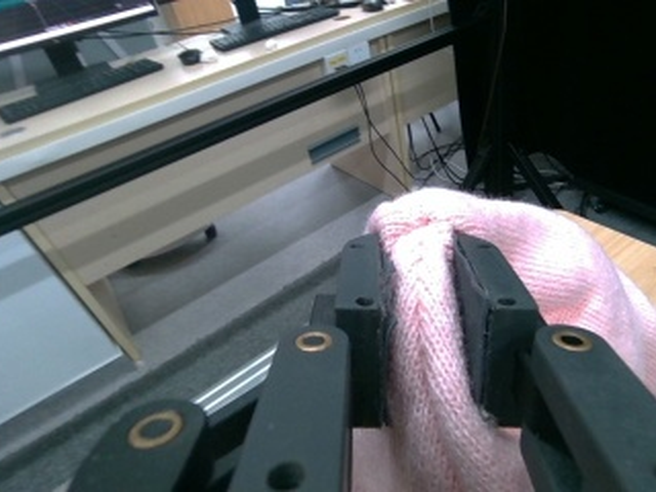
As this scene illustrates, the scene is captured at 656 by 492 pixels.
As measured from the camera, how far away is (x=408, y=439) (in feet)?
0.278

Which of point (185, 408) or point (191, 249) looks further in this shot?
point (191, 249)

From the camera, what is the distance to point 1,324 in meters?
1.197

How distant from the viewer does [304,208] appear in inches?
77.08

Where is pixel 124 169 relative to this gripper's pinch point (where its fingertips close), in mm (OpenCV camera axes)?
(-409, -155, 781)

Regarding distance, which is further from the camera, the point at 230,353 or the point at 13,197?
the point at 230,353

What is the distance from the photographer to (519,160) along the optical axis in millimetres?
1496

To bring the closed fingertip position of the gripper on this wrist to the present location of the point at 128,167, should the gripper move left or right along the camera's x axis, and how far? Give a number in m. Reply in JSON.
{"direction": "left", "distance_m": 0.401}

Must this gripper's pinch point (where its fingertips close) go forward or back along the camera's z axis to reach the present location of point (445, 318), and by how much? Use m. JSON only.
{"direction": "back", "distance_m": 0.025}

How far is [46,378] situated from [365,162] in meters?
1.333

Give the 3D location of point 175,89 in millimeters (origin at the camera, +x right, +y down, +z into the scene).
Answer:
(-392, -406, 1193)

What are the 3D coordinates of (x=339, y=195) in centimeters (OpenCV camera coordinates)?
(5.5, -22.2, 197.9)

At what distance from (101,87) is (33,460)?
3.365 ft

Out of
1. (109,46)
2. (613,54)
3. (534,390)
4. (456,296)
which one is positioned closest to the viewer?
(534,390)

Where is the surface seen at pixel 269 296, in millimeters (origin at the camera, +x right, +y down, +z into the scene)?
(-197, 174, 1567)

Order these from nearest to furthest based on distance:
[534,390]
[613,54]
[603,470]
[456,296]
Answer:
[603,470] < [534,390] < [456,296] < [613,54]

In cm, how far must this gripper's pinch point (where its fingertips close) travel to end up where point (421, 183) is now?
187.4

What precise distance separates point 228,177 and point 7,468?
3.220 ft

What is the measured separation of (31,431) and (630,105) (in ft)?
6.498

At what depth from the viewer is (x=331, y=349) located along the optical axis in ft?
0.228

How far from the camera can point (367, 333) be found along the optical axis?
0.258 ft

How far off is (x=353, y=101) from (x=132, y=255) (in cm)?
85.5

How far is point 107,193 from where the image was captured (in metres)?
1.230

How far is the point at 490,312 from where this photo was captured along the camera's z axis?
0.242ft

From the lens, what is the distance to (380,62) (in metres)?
1.125

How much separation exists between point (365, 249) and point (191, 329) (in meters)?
1.522
